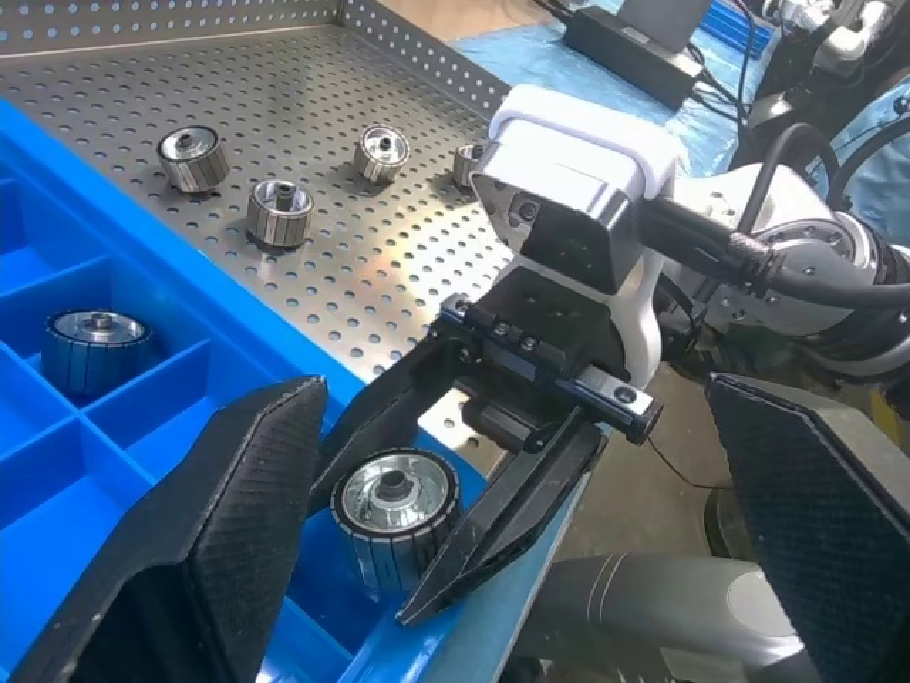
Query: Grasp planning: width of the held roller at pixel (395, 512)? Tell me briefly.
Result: 32 mm, roughly.
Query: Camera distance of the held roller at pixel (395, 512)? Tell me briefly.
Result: Close to 147 mm.
